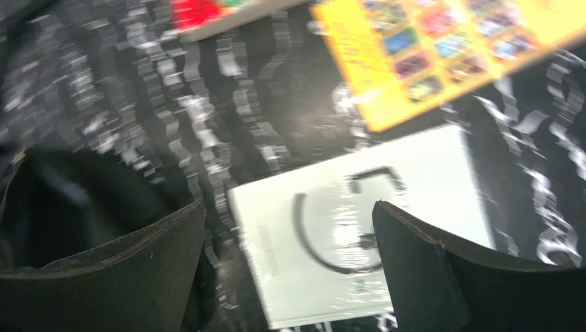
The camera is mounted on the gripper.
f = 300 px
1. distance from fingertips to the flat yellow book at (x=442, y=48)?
211 millimetres
